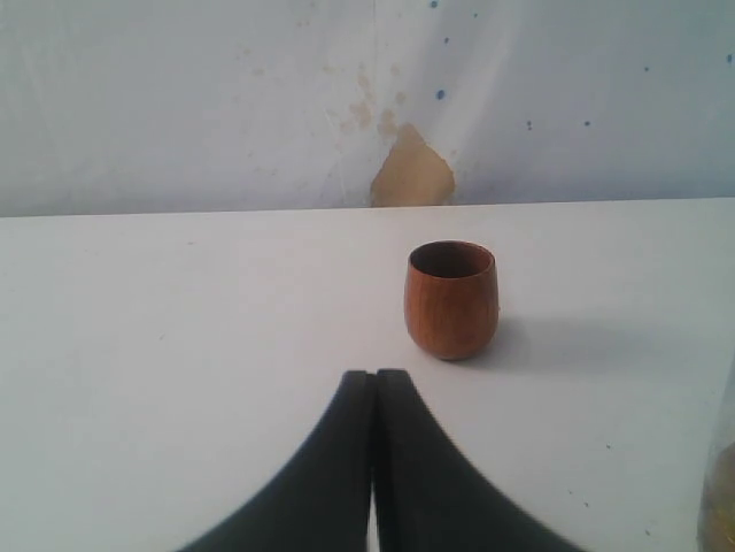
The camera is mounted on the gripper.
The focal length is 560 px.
In terms of distance from the camera, does pixel (555, 188) exceed pixel (315, 457)?
a. No
b. Yes
b
So how far away from us is pixel (184, 230) in this picture?
a. 0.386 meters
b. 0.726 meters
c. 0.205 meters
b
How far away does pixel (603, 101) sit from the point where this was shot?
a. 0.229 meters
b. 0.714 meters
c. 0.489 meters
d. 0.335 meters
b
What is the depth value of pixel (219, 86)?
a. 1.518 meters
b. 0.722 meters
b
If I drew a straight line from pixel (315, 457) to pixel (555, 188), how long would it be?
a. 1.421 meters
b. 0.745 meters
c. 0.391 meters
d. 0.205 meters
b
Depth of pixel (478, 116) from the viewer?
a. 0.728 meters
b. 0.421 meters
a
Find the real distance, not the image one, between pixel (184, 230) and pixel (152, 378).
a. 0.316 meters
b. 0.657 meters
c. 0.152 meters
a
